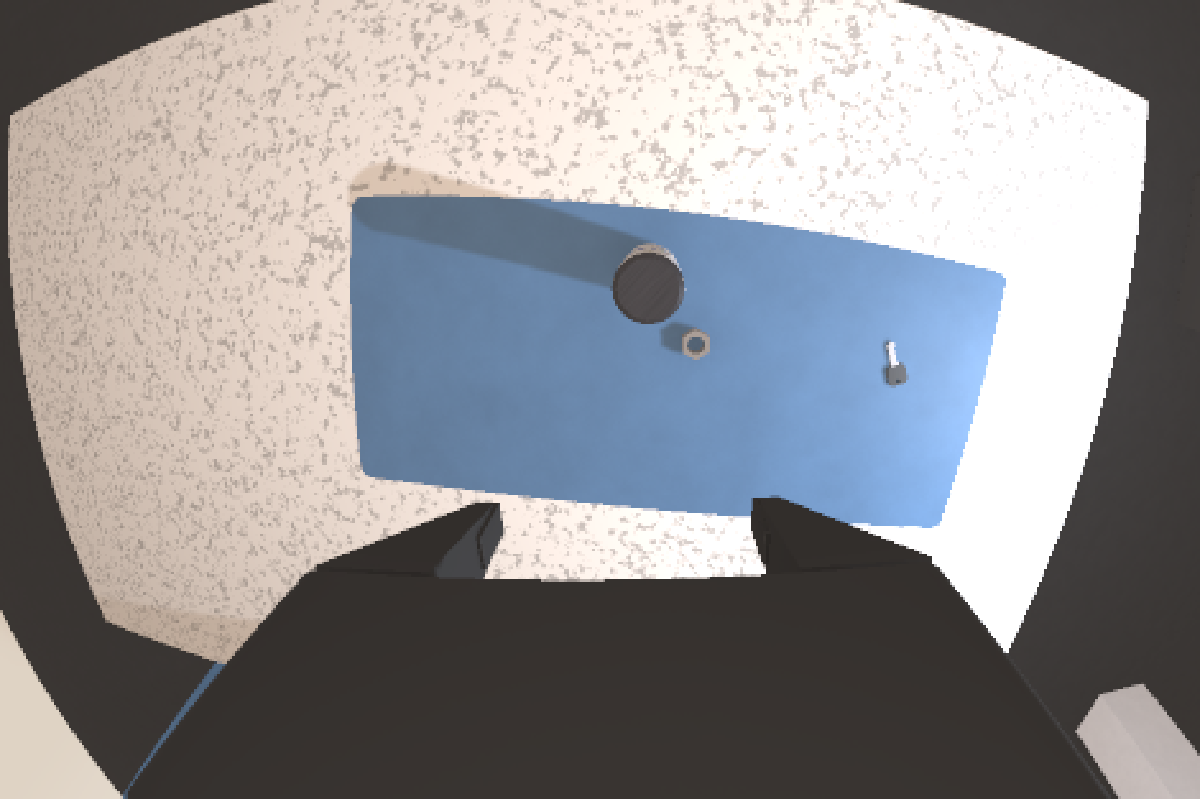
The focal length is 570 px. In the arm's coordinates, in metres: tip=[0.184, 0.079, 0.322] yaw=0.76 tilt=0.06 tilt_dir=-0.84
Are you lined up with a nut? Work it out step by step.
Nut: pixel (700, 350)
Spot straight below the gripper: (643, 322)
Offset right in the image ≈ 0.051 m
Offset up in the image ≈ -0.052 m
Image right, in the arm's axes = (cos(yaw), sin(yaw)) = (cos(0.76), sin(0.76)) = (0.725, 0.689)
Image up, in the arm's axes = (-sin(yaw), cos(yaw)) = (-0.689, 0.725)
Move = offset right · image right + offset up · image up = 0.051 · (0.725, 0.689) + (-0.052) · (-0.689, 0.725) = (0.073, -0.003) m
Target = tip + move = (0.184, 0.079) + (0.073, -0.003) = (0.257, 0.076) m
Length of the move = √(0.073² + (-0.003)²) = 0.073 m
Lined up (within 0.02 m)? 0.073 ≥ 0.02, so no
